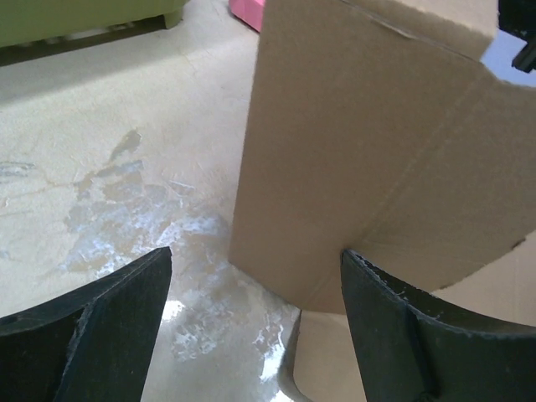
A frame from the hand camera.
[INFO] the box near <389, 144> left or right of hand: right
